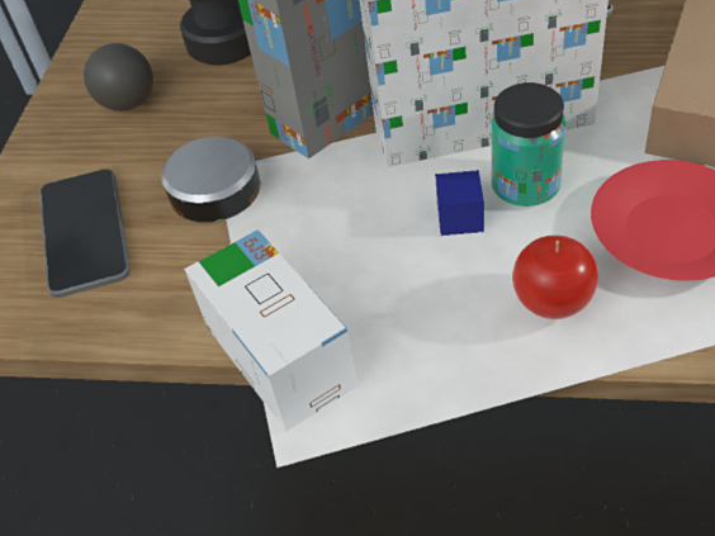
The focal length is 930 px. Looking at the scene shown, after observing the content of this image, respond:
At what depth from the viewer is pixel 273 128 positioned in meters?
0.913

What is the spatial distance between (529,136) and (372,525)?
73.2 centimetres

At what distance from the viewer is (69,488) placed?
140.3 cm

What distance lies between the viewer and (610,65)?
94.1 centimetres

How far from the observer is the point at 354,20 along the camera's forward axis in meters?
0.839

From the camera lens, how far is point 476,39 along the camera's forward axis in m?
0.786

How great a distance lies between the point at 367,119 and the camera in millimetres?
925

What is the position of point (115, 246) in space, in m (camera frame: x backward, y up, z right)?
(-0.836, 0.019, -0.211)

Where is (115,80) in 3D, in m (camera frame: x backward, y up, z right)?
(-0.923, 0.182, -0.233)

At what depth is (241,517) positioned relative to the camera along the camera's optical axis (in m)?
1.338

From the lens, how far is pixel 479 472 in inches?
52.73

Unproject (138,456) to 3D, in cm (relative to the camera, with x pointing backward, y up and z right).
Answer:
(-142.4, -28.4, -32.7)

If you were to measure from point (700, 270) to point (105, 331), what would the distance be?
489mm

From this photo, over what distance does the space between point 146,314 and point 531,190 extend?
344 millimetres

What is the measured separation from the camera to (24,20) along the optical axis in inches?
60.13

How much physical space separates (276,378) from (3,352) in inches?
10.49

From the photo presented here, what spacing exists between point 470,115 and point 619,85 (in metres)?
0.179
